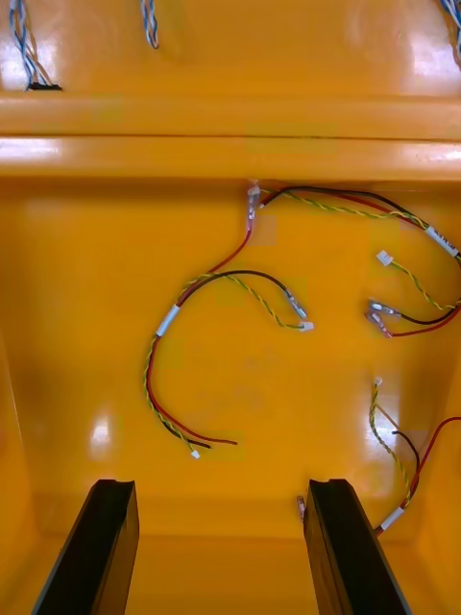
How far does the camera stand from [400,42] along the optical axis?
0.626 ft

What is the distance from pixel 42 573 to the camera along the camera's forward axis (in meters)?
0.276

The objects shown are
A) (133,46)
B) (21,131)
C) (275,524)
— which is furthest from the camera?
(275,524)

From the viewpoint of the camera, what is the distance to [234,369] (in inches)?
9.86

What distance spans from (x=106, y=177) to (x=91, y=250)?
0.263 feet

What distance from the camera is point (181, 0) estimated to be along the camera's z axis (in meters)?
0.185

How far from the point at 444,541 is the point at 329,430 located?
0.116 m

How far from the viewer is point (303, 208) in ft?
0.712

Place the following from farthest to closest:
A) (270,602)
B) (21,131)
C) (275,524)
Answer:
(275,524), (270,602), (21,131)

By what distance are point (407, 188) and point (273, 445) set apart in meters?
0.187

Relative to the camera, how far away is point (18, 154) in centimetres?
15.0

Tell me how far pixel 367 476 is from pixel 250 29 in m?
0.295

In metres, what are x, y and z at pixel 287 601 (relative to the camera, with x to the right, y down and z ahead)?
(0.046, 0.207, 0.264)

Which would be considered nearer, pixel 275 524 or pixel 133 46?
pixel 133 46

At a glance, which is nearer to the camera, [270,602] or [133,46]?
[133,46]

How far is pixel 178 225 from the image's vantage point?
221 mm

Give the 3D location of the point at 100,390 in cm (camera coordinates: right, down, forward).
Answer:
(-8.3, 5.7, 25.7)

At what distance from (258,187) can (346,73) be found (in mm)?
73

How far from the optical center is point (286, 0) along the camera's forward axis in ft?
0.608

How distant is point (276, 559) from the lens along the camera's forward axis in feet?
0.947

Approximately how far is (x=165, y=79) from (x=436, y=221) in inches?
6.73

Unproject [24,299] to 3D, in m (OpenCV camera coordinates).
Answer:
(-0.125, -0.005, 0.238)

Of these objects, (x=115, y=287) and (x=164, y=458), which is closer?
(x=115, y=287)
